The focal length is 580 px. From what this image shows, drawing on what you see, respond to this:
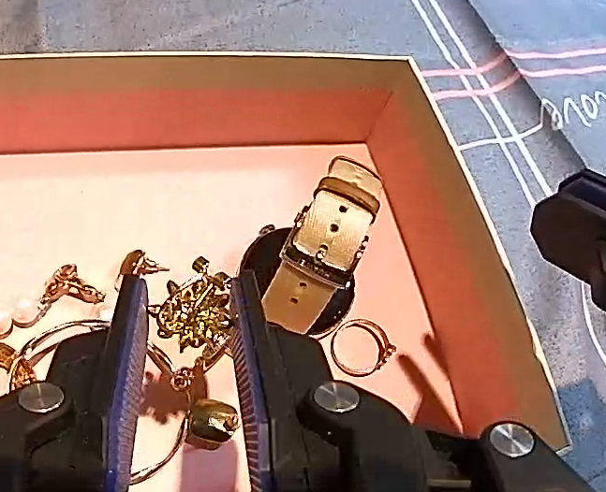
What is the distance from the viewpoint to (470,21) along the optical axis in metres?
0.297

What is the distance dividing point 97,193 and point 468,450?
0.513 feet

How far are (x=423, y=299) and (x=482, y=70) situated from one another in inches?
5.65

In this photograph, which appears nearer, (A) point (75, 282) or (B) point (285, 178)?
(A) point (75, 282)

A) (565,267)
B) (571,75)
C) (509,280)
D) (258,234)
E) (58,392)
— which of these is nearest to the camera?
(58,392)

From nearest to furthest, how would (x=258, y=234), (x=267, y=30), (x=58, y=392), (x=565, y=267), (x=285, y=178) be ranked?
(x=58, y=392) → (x=565, y=267) → (x=258, y=234) → (x=285, y=178) → (x=267, y=30)

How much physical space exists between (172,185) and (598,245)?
0.144 metres

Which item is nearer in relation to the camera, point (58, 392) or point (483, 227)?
point (58, 392)

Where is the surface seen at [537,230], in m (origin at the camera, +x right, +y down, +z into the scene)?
(0.057, -0.002, 0.132)

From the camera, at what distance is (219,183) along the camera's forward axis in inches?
8.24

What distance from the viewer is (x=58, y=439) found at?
75 mm

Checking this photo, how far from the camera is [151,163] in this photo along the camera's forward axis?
204 mm

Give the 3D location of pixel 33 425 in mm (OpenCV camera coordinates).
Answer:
(-37, 27, 73)

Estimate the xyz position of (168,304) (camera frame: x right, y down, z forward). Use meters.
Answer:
(-0.042, 0.019, 0.180)

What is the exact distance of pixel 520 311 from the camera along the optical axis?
16.0 cm

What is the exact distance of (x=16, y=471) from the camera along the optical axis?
64mm

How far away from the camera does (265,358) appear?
95mm

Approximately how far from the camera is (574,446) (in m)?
0.186

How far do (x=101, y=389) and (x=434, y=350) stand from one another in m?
0.141

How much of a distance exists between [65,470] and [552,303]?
19.8 centimetres

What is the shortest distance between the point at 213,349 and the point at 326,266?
54 mm

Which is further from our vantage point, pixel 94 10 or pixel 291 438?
pixel 94 10

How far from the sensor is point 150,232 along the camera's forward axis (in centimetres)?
19.1
